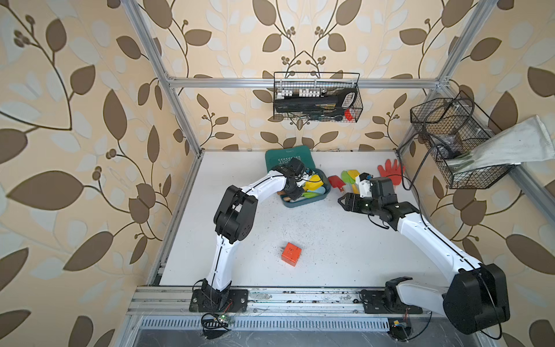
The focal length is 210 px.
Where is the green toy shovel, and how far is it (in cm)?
(344, 174), 112.1 cm
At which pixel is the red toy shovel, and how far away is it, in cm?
(335, 180), 109.5 cm
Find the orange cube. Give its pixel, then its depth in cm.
(291, 254), 80.9 cm
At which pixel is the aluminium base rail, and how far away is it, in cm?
(309, 301), 76.5 cm
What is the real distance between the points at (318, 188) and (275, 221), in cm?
26.4
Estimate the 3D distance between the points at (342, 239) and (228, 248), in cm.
51.5
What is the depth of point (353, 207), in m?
0.743
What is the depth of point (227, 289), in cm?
66.5
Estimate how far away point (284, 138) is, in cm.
120.1
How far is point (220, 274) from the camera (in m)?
0.622
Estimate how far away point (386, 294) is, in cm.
67.9
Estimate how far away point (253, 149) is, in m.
1.265
